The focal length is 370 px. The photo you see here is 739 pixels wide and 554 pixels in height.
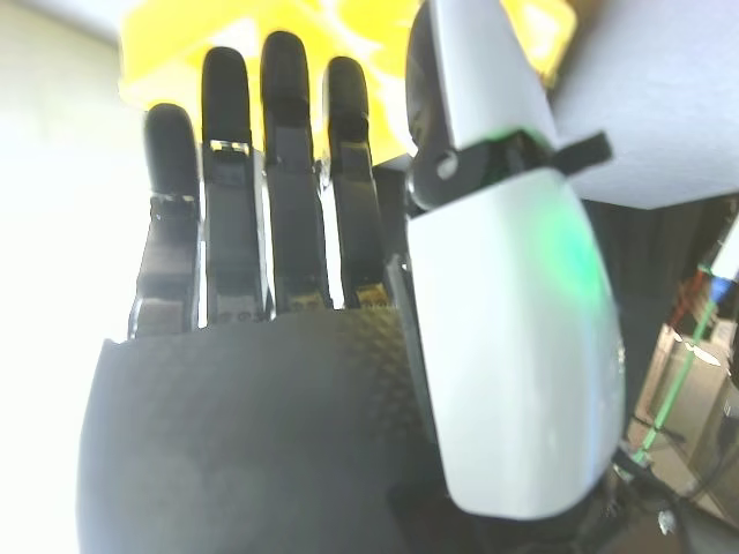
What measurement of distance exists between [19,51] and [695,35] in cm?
43.3

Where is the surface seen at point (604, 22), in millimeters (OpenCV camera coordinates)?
(107, -127, 160)

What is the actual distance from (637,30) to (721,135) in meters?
0.17

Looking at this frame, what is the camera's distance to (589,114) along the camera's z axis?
274 millimetres

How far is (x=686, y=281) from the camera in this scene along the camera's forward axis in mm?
1016

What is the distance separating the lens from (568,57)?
19.7 centimetres

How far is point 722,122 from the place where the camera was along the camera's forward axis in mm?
235

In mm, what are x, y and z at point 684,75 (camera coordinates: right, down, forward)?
(171, -121, 188)

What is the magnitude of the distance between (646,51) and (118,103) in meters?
0.40

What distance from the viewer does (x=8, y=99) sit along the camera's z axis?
252 millimetres

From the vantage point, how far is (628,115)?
10.16 inches

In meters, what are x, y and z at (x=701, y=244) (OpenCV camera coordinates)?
(0.923, -0.149, 0.980)

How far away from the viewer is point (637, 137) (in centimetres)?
30.2

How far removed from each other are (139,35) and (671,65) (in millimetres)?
272

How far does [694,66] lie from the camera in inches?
6.96

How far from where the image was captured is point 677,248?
0.98 metres
